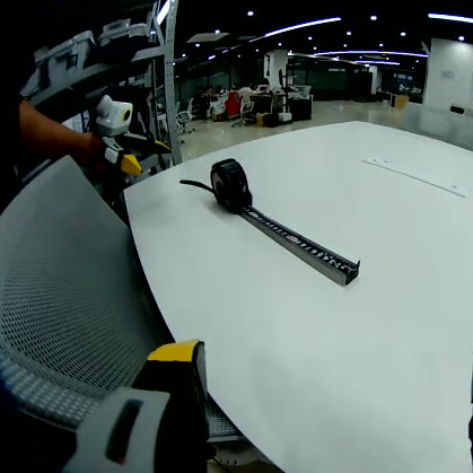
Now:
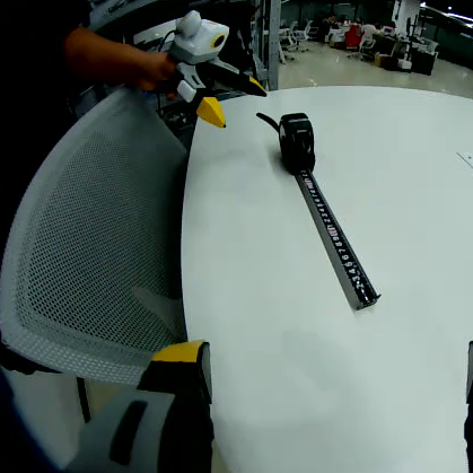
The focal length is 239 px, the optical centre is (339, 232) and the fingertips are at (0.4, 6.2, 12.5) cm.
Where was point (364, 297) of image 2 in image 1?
[348, 270]
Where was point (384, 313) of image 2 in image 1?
[367, 279]
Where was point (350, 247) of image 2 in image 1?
[314, 243]
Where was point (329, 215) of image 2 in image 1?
[283, 229]
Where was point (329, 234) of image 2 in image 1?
[290, 241]
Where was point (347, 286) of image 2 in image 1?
[326, 270]
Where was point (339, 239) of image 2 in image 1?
[301, 242]
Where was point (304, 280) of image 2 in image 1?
[286, 281]
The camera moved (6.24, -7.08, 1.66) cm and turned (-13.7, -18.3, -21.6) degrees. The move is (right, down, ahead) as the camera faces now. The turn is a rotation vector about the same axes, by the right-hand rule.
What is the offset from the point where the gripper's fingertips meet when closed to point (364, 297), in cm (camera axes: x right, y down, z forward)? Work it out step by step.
Match in image 1: (348, 270)
Lens distortion: small
Corrected for the turn = (348, 270) rotated by (13.7, 18.3, 21.6) degrees = (421, 229)
Shift in y = 229 - 297 = -68 px
Pixels from centre = 229 - 232 = -3 px
Depth = (focal length * move down - pixels from centre * move ahead) / shift = (239 * (-7.08) - (-3) * 1.66) / (-68) = (-1692.12 - (-4.98)) / (-68) = -1687.14 / (-68) = 24.8 cm
Right of the camera ~ 2.8 cm
Down from the camera ~ 6.9 cm
From the fingertips = (right, down, depth) - fingertips = (2.8, 6.9, 24.8) - (0.4, 6.2, 12.5) = (2.4, 0.7, 12.3) cm
Between the fingers? no
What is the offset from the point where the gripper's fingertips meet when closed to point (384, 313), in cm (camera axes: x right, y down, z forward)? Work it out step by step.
Match in image 1: (367, 279)
Lens distortion: small
Corrected for the turn = (367, 279) rotated by (13.7, 18.3, 21.6) degrees = (437, 246)
Shift in y = 246 - 313 = -67 px
Pixels from centre = 246 - 232 = 14 px
Depth = (focal length * move down - pixels from centre * move ahead) / shift = (239 * (-7.08) - 14 * 1.66) / (-67) = (-1692.12 - 23.24) / (-67) = -1715.36 / (-67) = 25.6 cm
Right of the camera ~ 5.1 cm
Down from the camera ~ 9.0 cm
From the fingertips = (right, down, depth) - fingertips = (5.1, 9.0, 25.6) - (0.4, 6.2, 12.5) = (4.7, 2.8, 13.1) cm
Between the fingers? no
